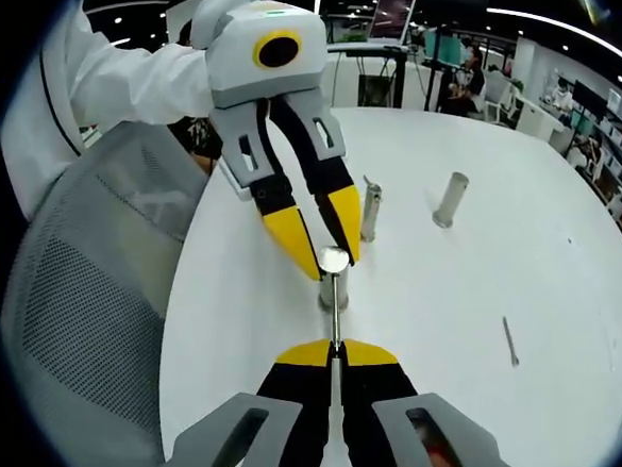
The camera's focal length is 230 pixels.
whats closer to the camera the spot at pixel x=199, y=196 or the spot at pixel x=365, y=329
spot at pixel x=365, y=329
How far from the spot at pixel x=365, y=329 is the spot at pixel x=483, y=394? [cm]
12.6
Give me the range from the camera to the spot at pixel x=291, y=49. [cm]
9.4
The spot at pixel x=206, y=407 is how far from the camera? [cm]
12.5
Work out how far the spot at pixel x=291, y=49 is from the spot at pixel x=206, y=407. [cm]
25.2
